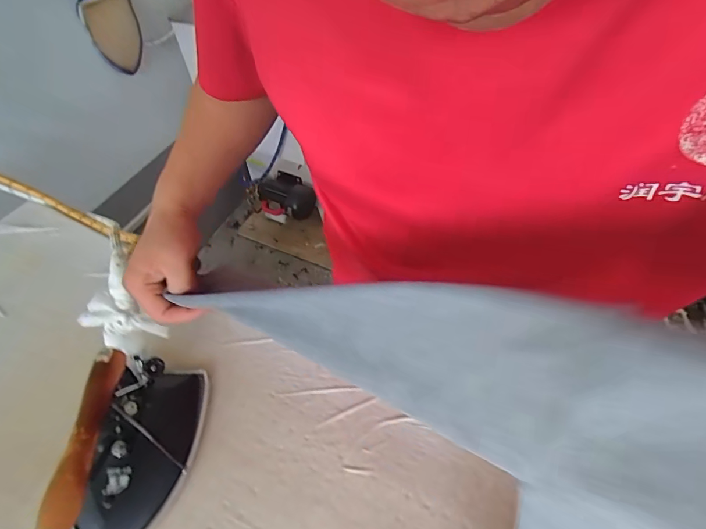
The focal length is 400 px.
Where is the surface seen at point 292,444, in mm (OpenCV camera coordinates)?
(-70, 208, 466)

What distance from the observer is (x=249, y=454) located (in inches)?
18.16

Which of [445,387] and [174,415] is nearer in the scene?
[445,387]

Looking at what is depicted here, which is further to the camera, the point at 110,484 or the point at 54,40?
the point at 54,40

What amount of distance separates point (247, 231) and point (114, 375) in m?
1.153

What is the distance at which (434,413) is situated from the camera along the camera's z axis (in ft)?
0.837

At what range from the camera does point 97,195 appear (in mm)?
1005

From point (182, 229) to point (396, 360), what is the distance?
252mm

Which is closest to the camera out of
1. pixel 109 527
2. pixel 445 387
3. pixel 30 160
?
pixel 445 387

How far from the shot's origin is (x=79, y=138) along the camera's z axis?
3.230ft

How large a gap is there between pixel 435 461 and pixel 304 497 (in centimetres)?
14.9

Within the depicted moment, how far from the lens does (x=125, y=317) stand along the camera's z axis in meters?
0.451

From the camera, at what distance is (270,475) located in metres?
0.448

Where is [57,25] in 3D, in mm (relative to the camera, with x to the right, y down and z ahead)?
(-806, -651, 1096)

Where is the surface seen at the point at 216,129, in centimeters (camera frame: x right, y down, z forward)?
(-15.0, -14.8, 44.4)

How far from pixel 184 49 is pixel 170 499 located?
3.659 feet

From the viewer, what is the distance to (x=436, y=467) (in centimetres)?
44.5

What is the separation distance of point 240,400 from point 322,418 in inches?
4.15

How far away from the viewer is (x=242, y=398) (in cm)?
49.9

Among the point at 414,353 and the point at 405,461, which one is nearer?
the point at 414,353

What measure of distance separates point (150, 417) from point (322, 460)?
0.203 m

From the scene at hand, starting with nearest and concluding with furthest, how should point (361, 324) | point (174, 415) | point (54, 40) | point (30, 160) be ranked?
point (361, 324) < point (174, 415) < point (30, 160) < point (54, 40)

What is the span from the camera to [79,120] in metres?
1.001
